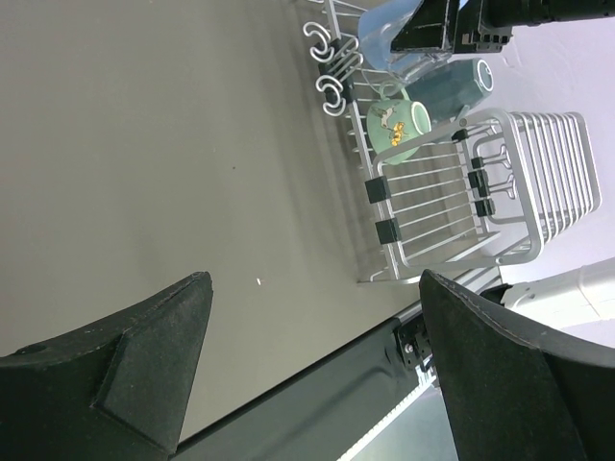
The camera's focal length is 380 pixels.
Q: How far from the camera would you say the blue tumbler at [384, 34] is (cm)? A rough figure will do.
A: About 51 cm from the camera.
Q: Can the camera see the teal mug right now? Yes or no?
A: yes
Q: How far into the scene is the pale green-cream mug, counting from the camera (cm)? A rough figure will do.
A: Close to 50 cm.
